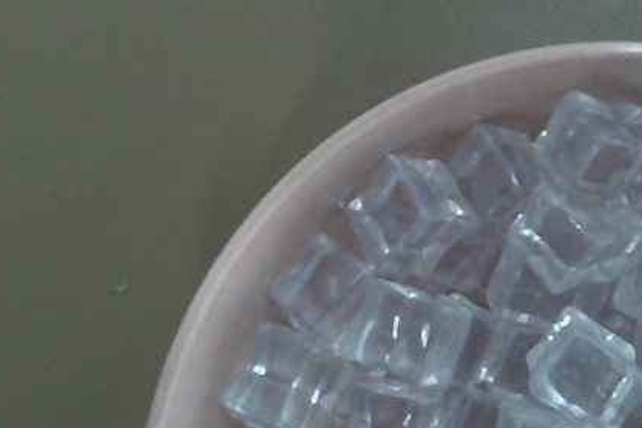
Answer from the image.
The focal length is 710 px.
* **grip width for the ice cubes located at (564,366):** 2.7 cm.
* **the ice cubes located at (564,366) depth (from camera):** 17.3 cm.
